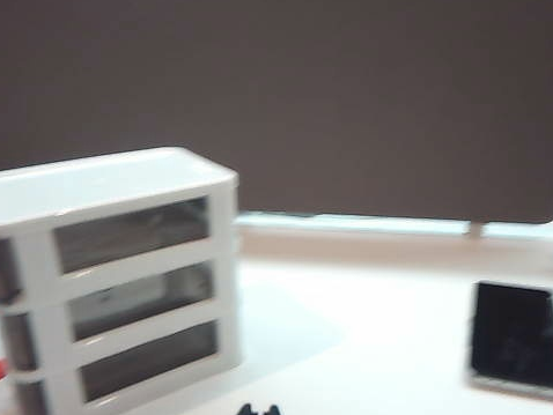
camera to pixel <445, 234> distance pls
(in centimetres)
66.1 centimetres.

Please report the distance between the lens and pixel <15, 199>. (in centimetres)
Looks like 35.8 centimetres.

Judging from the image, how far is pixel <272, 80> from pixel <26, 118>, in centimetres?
Around 35.9 centimetres, point to point.

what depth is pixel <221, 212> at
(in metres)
I'd estimate 0.385 metres.

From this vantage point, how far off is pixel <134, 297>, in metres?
Depth: 0.374 metres.

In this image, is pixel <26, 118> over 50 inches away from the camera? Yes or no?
No.

